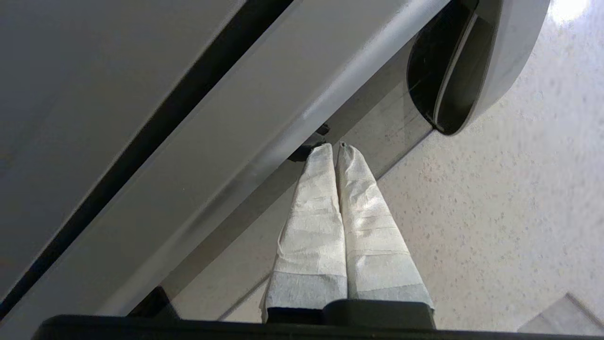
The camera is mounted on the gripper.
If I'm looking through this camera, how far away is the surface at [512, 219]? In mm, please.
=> In this image, the depth of the surface at [512, 219] is roughly 313 millimeters.
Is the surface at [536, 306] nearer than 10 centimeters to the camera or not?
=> nope
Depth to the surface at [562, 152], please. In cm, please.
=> The distance from the camera to the surface at [562, 152] is 30.6 centimeters.
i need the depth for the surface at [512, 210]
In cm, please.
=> The distance between the lens and the surface at [512, 210] is 31.4 centimeters.
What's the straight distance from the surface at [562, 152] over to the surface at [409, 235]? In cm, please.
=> The distance of the surface at [562, 152] from the surface at [409, 235] is about 17.4 centimeters.
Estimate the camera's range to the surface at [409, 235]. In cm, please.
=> The distance from the camera to the surface at [409, 235] is 34.3 centimeters.
